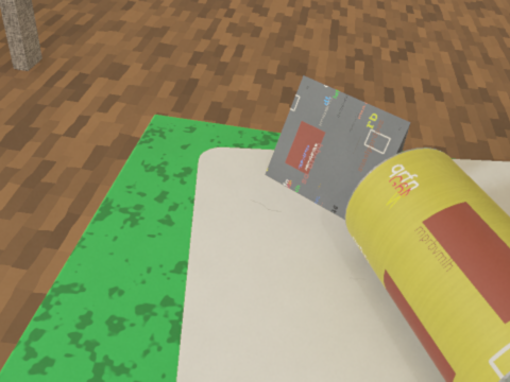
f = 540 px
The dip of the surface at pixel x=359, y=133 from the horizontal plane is 64°.
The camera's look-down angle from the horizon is 38°.
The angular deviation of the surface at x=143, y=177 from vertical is 90°.
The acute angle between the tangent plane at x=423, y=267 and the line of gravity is 29°.
